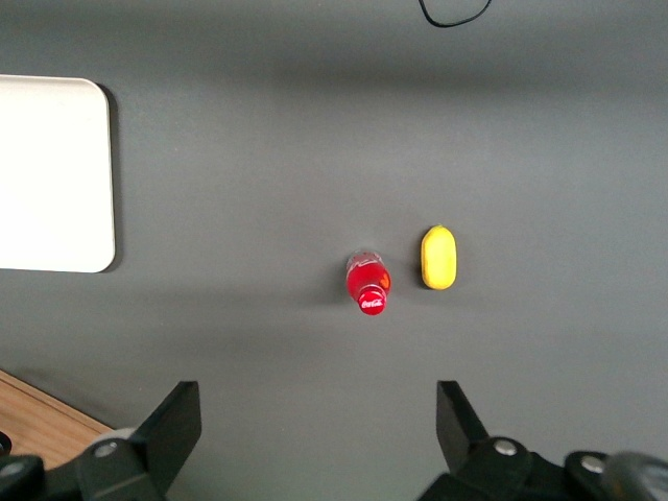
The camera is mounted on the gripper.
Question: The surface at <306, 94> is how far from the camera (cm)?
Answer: 54.4 centimeters.

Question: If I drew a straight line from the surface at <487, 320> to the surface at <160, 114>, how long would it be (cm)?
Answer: 55.0 centimeters.

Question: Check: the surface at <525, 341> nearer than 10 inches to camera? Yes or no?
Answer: No.

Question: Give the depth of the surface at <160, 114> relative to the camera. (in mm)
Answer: 549 millimeters.

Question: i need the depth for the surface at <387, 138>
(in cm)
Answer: 55.2 centimeters.

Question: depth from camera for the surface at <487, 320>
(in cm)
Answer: 59.1 centimeters.

